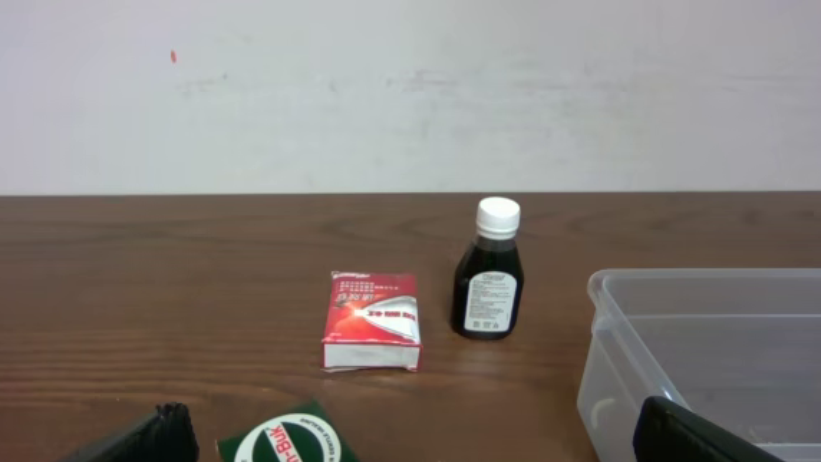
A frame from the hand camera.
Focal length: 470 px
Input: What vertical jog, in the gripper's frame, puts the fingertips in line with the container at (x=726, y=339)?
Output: 10.5 cm down.
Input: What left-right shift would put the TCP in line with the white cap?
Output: 6.6 cm to the right.
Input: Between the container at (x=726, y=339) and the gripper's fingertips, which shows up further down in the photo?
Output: The gripper's fingertips.
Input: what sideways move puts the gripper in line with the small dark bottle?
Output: 6.2 cm to the right.
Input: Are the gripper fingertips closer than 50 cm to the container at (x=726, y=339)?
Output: Yes.
